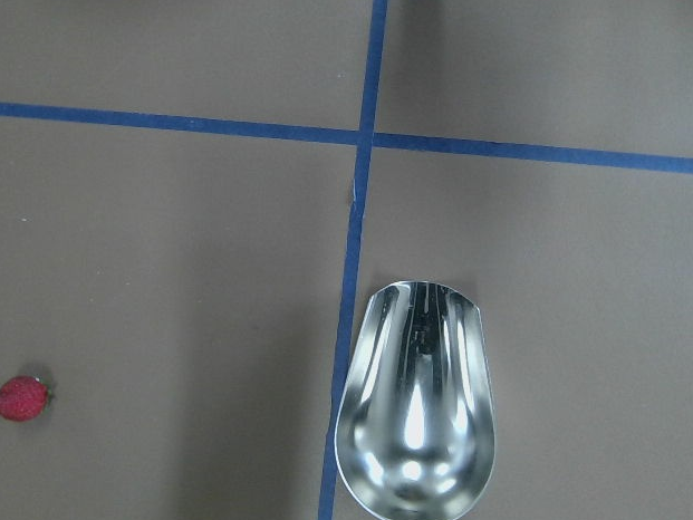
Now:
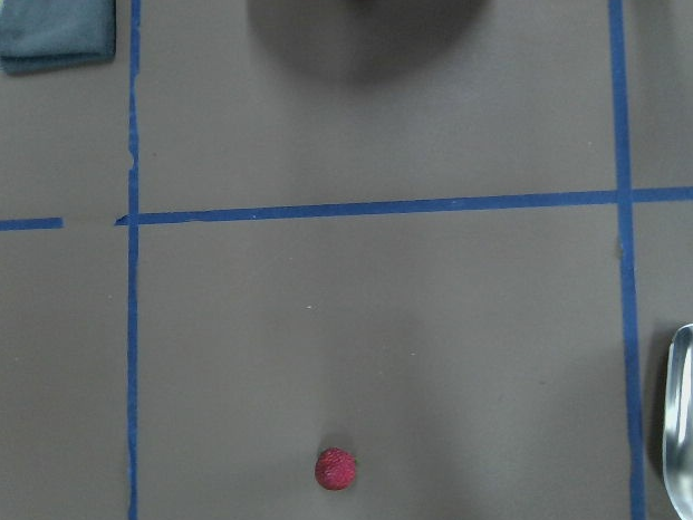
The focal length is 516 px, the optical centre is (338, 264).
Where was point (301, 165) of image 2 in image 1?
[35, 58]
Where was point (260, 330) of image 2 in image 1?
out of view
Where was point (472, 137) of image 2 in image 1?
[221, 53]
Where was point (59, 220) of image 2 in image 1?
out of view
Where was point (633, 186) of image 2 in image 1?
[375, 129]
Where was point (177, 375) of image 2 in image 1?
out of view
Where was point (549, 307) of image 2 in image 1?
[274, 247]
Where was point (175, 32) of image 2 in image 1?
out of view
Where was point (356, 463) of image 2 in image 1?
[53, 395]
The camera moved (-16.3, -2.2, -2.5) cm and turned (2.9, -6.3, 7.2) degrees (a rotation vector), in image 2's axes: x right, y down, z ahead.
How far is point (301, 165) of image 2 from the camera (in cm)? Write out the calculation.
Same point in image 1: (35, 58)
Lens distortion: small
Without the rotation = (35, 58) rotated by (-2.9, 6.3, -7.2) degrees = (91, 131)
Shift in x = 91 - 301 = -210 px
Pixels from centre = 91 - 338 = -247 px
Depth = (focal length * move right - pixels from centre * move ahead) / shift = (516 * (-16.3) - (-247) * (-2.5)) / (-210) = (-8410.8 - 617.5) / (-210) = -9028.3 / (-210) = 43.0 cm
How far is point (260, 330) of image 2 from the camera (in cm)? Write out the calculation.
Same point in image 1: out of view, so can't triangulate
Estimated depth ~ 42.9 cm
